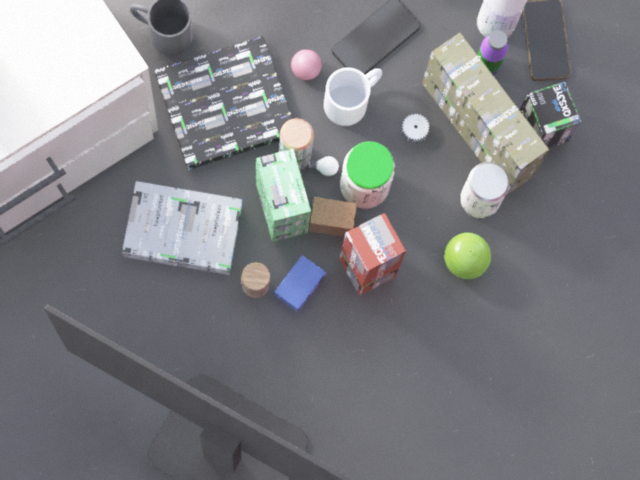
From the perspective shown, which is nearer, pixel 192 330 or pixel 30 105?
pixel 30 105

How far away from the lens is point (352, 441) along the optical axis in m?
3.04

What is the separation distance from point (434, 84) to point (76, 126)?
63.3cm

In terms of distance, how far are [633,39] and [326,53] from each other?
52.2cm

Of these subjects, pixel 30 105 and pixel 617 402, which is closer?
pixel 30 105

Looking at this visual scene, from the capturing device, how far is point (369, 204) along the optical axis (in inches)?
121.95

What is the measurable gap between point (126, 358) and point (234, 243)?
544 millimetres

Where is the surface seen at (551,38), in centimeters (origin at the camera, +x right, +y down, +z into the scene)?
(39.1, -34.0, 319.8)

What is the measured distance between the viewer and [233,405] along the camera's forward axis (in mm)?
3040

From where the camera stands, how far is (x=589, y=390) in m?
3.08

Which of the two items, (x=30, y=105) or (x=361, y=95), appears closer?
(x=30, y=105)

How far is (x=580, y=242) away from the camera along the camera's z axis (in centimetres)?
313.1

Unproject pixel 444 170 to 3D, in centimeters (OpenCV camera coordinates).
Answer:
(20.7, -11.6, 314.9)

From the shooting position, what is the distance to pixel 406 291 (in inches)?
122.11

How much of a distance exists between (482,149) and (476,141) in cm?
1.7

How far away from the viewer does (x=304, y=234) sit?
10.223 feet

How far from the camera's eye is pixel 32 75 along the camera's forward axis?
9.206 feet
